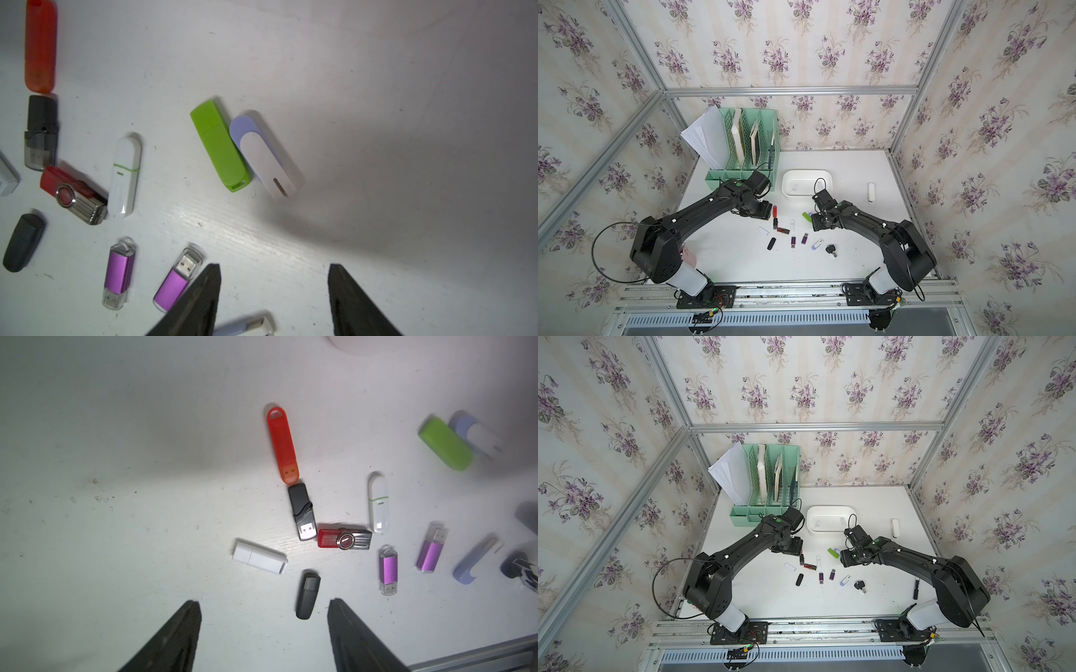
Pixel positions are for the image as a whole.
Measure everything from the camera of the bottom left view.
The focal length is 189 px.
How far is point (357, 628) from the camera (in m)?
0.07
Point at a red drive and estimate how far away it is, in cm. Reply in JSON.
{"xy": [345, 538], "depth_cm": 18.8}
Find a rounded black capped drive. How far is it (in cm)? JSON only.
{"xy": [308, 594], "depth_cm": 20.5}
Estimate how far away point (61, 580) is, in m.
0.19
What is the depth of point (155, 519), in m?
0.18
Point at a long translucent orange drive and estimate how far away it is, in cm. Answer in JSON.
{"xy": [281, 443], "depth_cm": 16.6}
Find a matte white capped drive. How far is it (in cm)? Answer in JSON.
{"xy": [259, 557], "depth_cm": 19.1}
